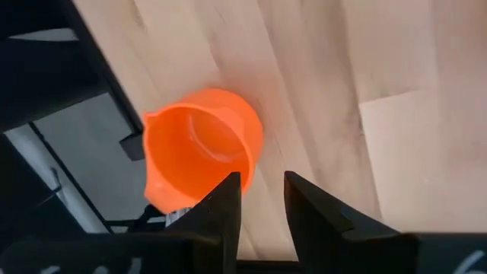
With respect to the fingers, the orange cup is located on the left.
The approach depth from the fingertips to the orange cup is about 4.4 in.
